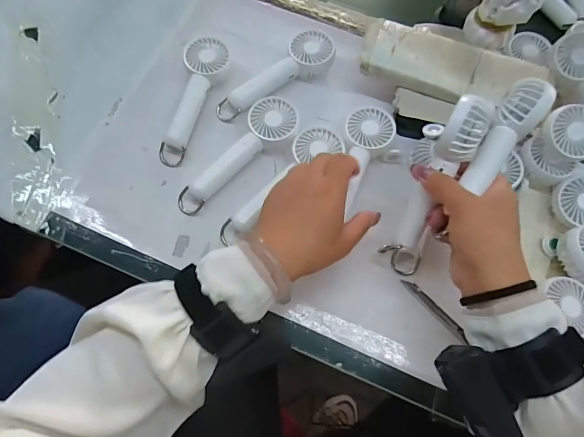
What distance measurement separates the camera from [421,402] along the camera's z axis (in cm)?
36.2

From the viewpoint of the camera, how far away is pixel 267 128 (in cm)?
43.1

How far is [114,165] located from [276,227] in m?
0.230

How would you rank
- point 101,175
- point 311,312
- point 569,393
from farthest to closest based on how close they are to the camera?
1. point 101,175
2. point 311,312
3. point 569,393

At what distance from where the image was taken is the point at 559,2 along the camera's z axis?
54.7 cm

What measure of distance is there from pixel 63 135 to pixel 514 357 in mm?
497

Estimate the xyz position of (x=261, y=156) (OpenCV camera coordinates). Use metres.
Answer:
(-0.035, -0.071, 0.446)

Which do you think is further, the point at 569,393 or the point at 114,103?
the point at 114,103

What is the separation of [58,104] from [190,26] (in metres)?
0.196

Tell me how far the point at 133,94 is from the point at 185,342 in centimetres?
32.9

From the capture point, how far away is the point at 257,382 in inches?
21.30

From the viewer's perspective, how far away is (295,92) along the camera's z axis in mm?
480

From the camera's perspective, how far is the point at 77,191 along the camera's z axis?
1.392 feet

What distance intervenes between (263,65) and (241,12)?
8.8 cm

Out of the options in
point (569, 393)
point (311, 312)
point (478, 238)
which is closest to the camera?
point (569, 393)

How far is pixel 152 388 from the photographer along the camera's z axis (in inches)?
11.50

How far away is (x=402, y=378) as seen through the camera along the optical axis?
36.8 centimetres

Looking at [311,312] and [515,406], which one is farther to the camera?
[311,312]

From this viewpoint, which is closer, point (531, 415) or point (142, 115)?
point (531, 415)

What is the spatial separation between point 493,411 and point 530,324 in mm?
65

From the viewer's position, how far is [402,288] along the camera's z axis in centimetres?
39.7

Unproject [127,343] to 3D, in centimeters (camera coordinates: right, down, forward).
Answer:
(-12.5, 9.5, 29.6)

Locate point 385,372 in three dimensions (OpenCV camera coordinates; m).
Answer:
(0.088, 0.146, 0.370)
